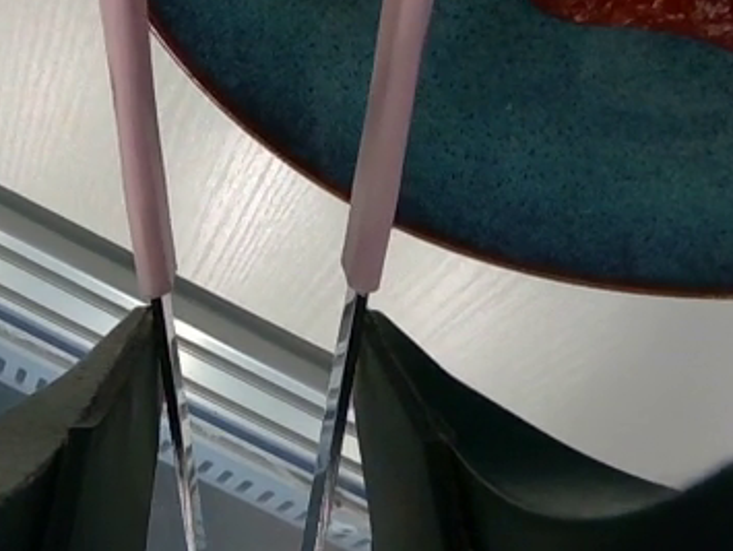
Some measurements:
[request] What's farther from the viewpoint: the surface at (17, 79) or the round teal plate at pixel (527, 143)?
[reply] I'd go with the surface at (17, 79).
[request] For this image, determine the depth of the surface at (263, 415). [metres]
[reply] Depth: 0.346 m.
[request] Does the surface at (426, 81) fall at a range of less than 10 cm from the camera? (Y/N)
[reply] N.
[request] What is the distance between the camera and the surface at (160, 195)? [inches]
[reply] The surface at (160, 195) sits about 5.3 in away.
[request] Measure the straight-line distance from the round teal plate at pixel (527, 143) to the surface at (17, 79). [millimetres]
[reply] The distance is about 147 mm.
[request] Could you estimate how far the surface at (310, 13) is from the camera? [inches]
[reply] The depth is 6.4 in.
